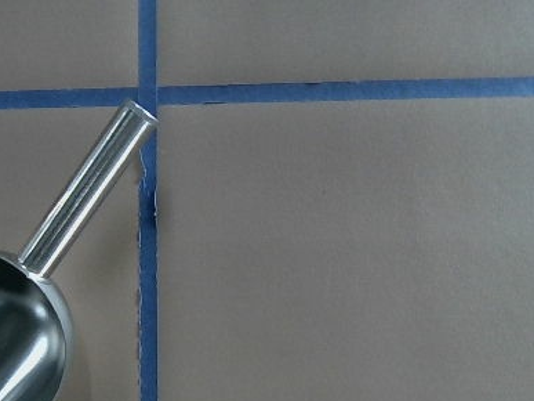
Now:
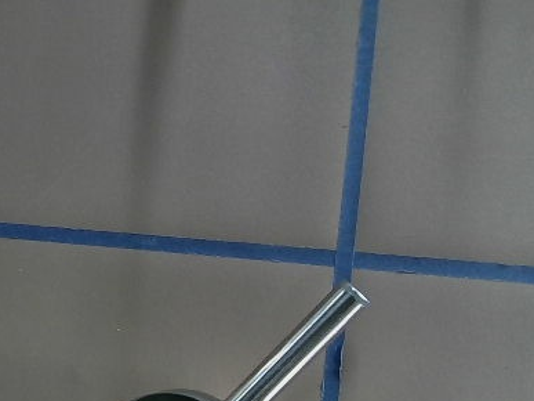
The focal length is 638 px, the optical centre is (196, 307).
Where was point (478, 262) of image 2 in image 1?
[285, 83]
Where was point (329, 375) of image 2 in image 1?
[144, 223]
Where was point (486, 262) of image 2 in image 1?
[294, 82]
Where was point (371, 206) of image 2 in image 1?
[170, 35]
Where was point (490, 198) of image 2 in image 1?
[292, 13]
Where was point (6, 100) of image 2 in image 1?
out of view
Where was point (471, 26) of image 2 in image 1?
out of view
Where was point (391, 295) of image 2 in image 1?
[200, 129]
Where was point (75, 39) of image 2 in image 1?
out of view
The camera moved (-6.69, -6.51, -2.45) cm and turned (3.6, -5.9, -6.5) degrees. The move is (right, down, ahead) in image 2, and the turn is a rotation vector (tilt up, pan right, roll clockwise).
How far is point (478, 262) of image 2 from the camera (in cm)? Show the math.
Same point in image 1: (285, 83)
Lens distortion: small
With the camera's turn undone = (285, 83) rotated by (-3.6, 5.9, 6.5) degrees = (373, 138)
Shift in y = 138 - 262 = -124 px
Pixels from centre = 138 - 307 = -169 px
Depth = (focal length * move down - pixels from centre * move ahead) / shift = (638 * (-6.51) - (-169) * (-2.45)) / (-124) = (-4153.38 - 414.05) / (-124) = -4567.43 / (-124) = 36.8 cm
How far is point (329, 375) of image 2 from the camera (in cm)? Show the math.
Same point in image 1: (144, 223)
Lens distortion: small
With the camera's turn undone = (144, 223) rotated by (-3.6, 5.9, 6.5) degrees = (217, 262)
Shift in y = 262 - 375 = -113 px
Pixels from centre = 262 - 307 = -45 px
Depth = (focal length * move down - pixels from centre * move ahead) / shift = (638 * (-6.51) - (-45) * (-2.45)) / (-113) = (-4153.38 - 110.25) / (-113) = -4263.63 / (-113) = 37.7 cm
